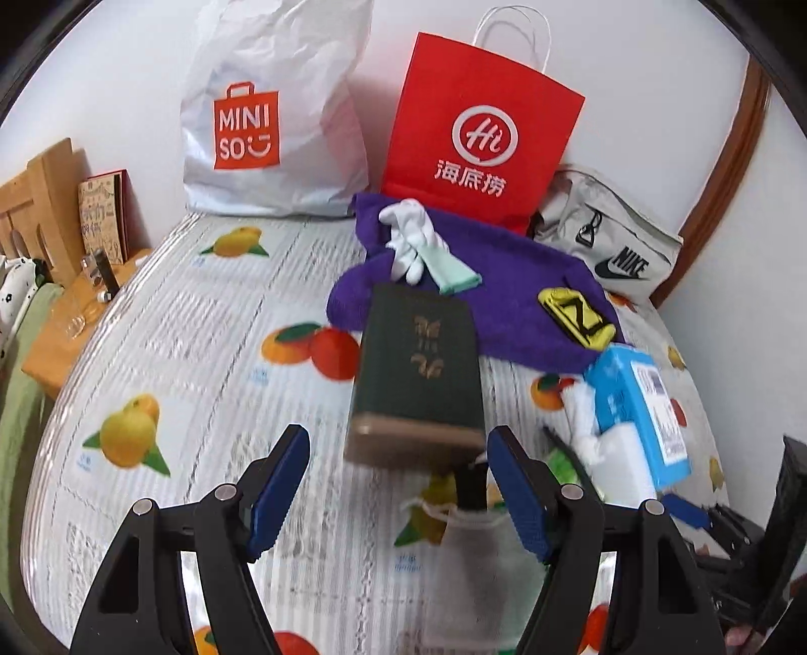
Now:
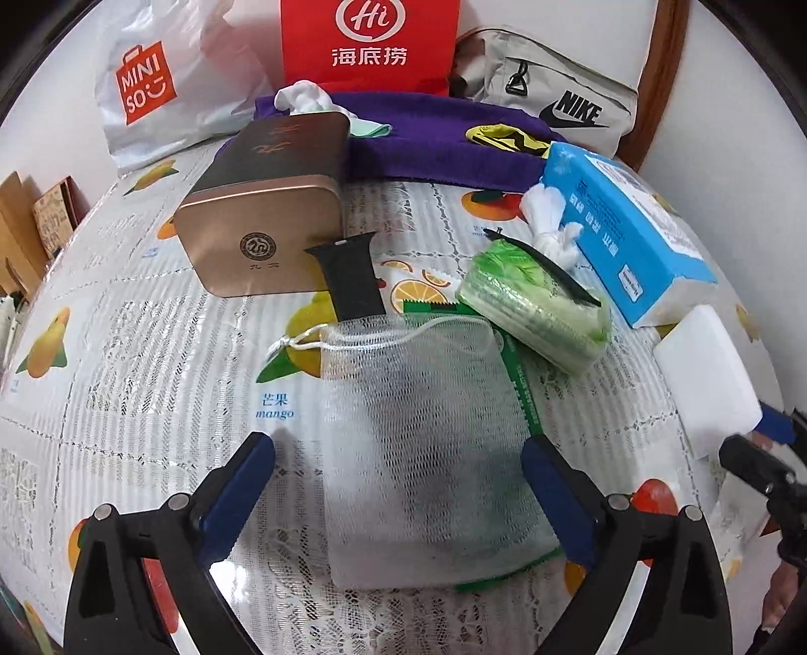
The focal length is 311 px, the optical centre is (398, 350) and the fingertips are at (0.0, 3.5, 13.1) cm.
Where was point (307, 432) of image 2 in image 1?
[428, 584]
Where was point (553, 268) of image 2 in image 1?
[582, 472]
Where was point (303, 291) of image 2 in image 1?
[422, 473]
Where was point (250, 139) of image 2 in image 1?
[394, 327]
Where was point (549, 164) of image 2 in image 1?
[600, 361]
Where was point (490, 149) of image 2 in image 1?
[560, 336]
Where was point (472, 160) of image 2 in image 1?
[546, 354]
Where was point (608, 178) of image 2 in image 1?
[640, 389]
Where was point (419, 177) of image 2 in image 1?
[504, 359]
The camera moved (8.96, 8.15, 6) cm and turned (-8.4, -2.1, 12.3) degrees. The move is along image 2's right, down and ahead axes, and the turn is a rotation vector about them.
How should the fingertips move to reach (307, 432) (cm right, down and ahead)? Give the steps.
Same point in image 1: (428, 584)
Lens distortion: too large to triangulate
Depth by eye ≈ 11.7 cm
Right of the camera ≈ -3.7 cm
Down from the camera ≈ 3.3 cm
Offset = (right, down, depth) - fingertips = (-3.7, 3.3, 11.7) - (0.0, 3.5, 13.1) = (-3.7, -0.2, -1.4) cm
Is that point where the fingertips would close? maybe
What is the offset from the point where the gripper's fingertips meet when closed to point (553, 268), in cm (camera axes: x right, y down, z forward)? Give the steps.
Same point in image 1: (582, 472)
Lens distortion: too large to triangulate
Depth by eye ≈ 15.1 cm
Right of the camera ≈ 8.5 cm
Down from the camera ≈ -4.5 cm
Offset = (right, down, depth) - fingertips = (8.5, -4.5, 15.1) - (0.0, 3.5, 13.1) = (8.5, -8.0, 2.0) cm
Is that point where the fingertips would close? no
